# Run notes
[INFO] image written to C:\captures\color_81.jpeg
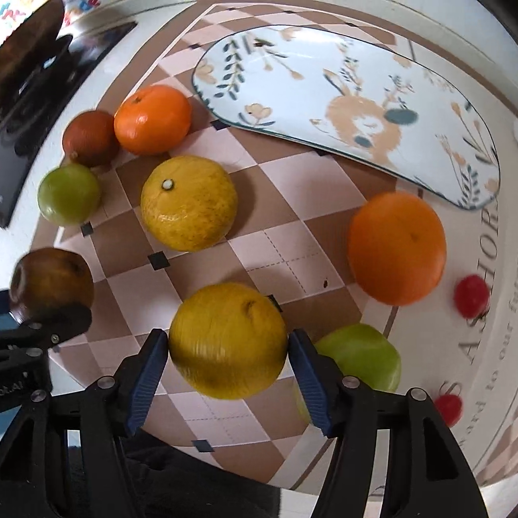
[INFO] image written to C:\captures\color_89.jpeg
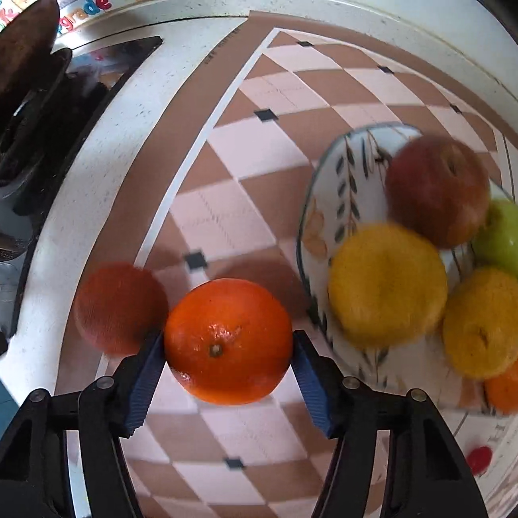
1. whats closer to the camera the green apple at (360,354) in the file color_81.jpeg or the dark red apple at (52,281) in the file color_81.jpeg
The green apple
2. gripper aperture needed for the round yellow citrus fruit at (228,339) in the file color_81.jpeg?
55 millimetres
